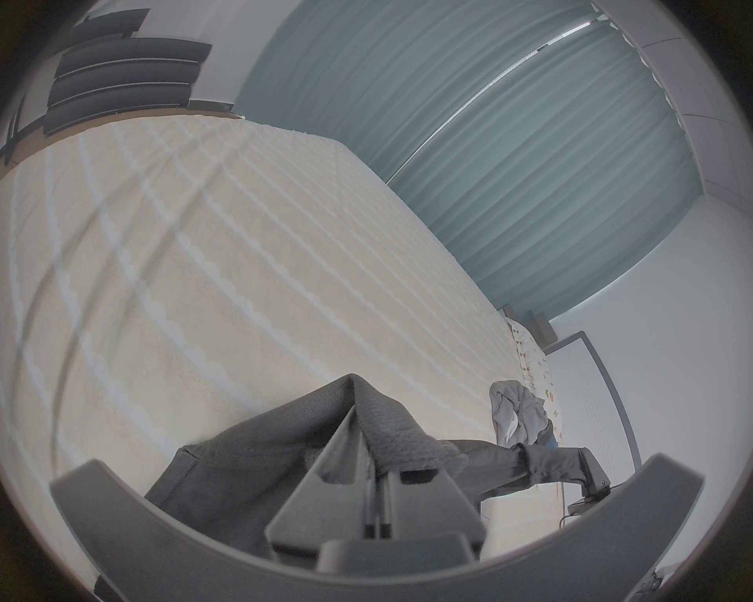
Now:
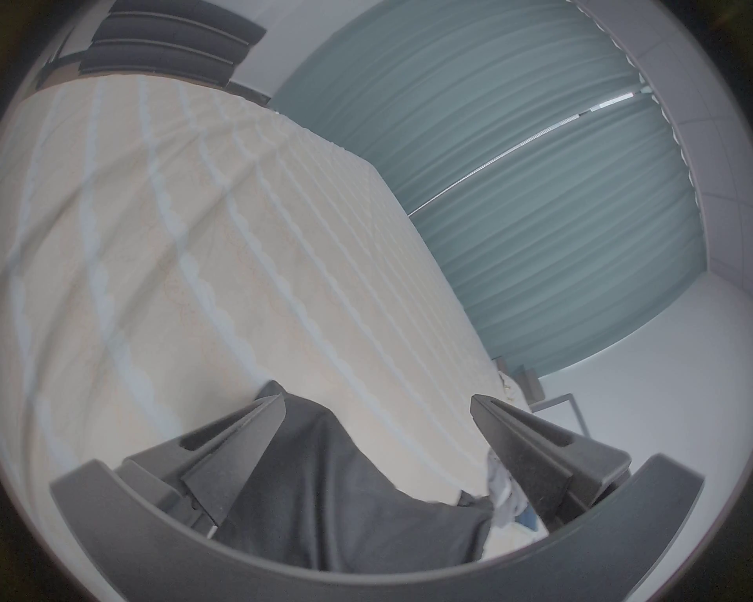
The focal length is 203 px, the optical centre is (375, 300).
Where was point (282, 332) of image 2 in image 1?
[254, 275]
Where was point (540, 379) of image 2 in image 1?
[550, 321]
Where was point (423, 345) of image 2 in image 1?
[399, 287]
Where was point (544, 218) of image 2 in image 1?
[525, 158]
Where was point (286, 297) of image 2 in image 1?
[256, 252]
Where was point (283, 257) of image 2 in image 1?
[253, 226]
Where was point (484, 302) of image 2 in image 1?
[480, 252]
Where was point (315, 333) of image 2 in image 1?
[282, 275]
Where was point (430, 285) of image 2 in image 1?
[411, 238]
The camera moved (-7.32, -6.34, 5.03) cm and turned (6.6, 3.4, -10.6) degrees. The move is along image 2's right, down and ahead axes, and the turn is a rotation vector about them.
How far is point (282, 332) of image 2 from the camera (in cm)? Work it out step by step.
Same point in image 1: (254, 275)
Lens distortion: too large to triangulate
Depth by eye ≈ 17.8 cm
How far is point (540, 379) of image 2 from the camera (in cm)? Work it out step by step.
Same point in image 1: (550, 321)
Lens distortion: too large to triangulate
Depth by eye ≈ 136.0 cm
